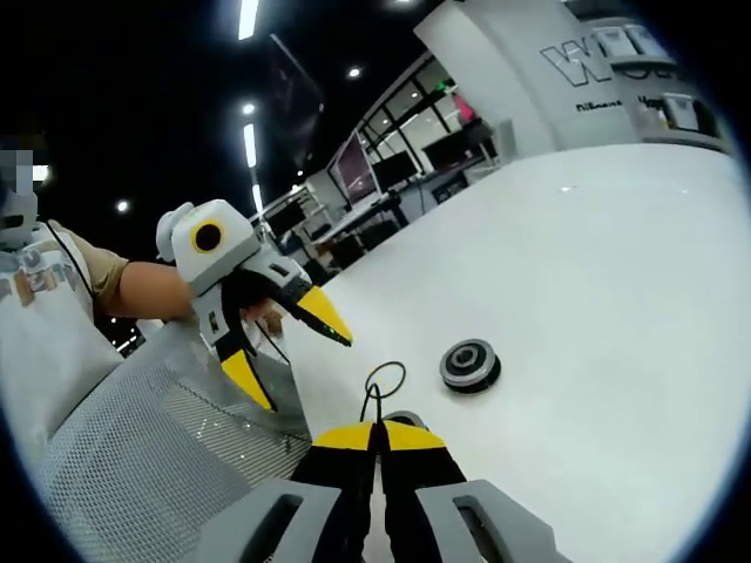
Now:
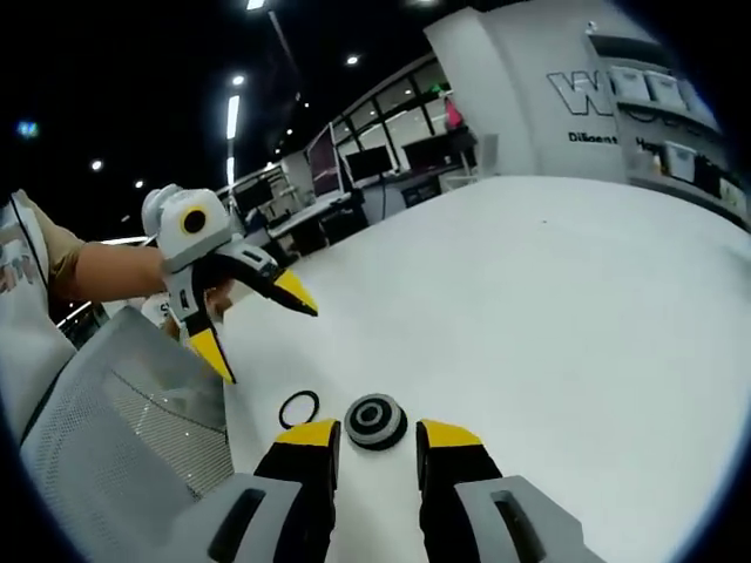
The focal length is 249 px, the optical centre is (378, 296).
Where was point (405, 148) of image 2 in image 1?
[425, 150]
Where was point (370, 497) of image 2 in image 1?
[475, 440]
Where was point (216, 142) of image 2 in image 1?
[238, 172]
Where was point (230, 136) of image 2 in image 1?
[251, 165]
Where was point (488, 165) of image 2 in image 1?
[509, 153]
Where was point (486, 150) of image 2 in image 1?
[503, 138]
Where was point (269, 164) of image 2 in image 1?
[294, 187]
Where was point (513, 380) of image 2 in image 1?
[581, 310]
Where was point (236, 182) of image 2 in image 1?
[265, 208]
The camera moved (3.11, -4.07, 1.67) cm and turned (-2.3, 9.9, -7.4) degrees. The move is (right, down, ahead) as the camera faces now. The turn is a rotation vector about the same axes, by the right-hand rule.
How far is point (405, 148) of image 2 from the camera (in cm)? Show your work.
In image 1: (425, 150)
Lens distortion: too large to triangulate
Estimated depth ≈ 281.9 cm
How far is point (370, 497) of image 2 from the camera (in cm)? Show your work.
In image 1: (475, 440)
Lens distortion: too large to triangulate
Estimated depth ≈ 12.2 cm
